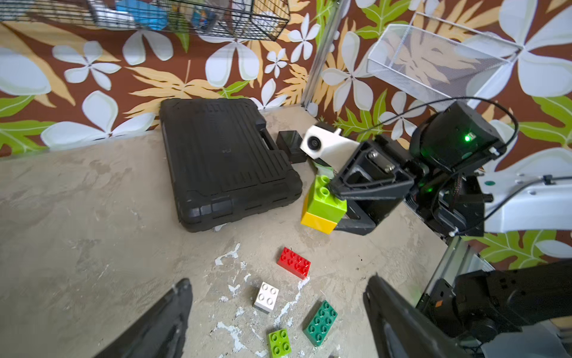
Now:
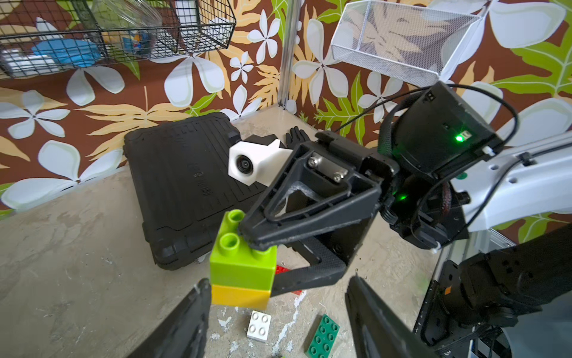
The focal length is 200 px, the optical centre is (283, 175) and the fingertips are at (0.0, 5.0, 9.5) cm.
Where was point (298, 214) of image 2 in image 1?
[362, 185]
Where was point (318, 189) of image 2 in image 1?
[372, 174]
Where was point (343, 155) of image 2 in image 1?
[393, 155]
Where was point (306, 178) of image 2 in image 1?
[364, 165]
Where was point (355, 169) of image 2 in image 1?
[400, 166]
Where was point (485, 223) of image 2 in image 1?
[501, 224]
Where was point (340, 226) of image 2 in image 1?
[383, 198]
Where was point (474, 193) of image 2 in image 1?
[497, 195]
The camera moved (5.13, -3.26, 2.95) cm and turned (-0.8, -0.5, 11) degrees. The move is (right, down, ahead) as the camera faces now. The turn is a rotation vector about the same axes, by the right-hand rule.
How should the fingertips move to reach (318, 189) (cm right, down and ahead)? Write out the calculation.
In image 1: (372, 174)
Lens distortion: small
Without the rotation = (372, 174) rotated by (0.8, 0.5, -11) degrees = (372, 154)
Disparity in x = 372 - 318 = 54 px
Pixels from centre = 372 - 283 = 89 px
Depth = (focal length × move right - pixels from centre × move ahead) / disparity = (200 × 5.13 - 89 × 2.95) / 54 = (1026 - 262.55) / 54 = 763.45 / 54 = 14.1 cm
Right of the camera = (x - centre x) × depth / focal length = (318 - 283) × 14.1 / 200 = 2.5 cm
Down from the camera = (y - centre y) × depth / focal length = (189 - 175) × 14.1 / 200 = 1.0 cm
Offset = (right, down, depth) - fingertips = (2.5, 1.0, 14.1) - (0.0, 5.0, 9.5) = (2.5, -4.0, 4.6) cm
Between the fingers? no
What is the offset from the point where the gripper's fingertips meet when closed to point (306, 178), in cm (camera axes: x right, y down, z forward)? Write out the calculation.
In image 1: (364, 165)
Lens distortion: small
Without the rotation = (364, 165) rotated by (0.8, 0.5, -11) degrees = (362, 147)
Disparity in x = 362 - 306 = 56 px
Pixels from centre = 362 - 283 = 79 px
Depth = (focal length × move right - pixels from centre × move ahead) / disparity = (200 × 5.13 - 79 × 2.95) / 56 = (1026 - 233.05) / 56 = 792.95 / 56 = 14.2 cm
Right of the camera = (x - centre x) × depth / focal length = (306 - 283) × 14.2 / 200 = 1.6 cm
Down from the camera = (y - centre y) × depth / focal length = (178 - 175) × 14.2 / 200 = 0.2 cm
Offset = (right, down, depth) - fingertips = (1.6, 0.2, 14.2) - (0.0, 5.0, 9.5) = (1.6, -4.8, 4.7) cm
Between the fingers? no
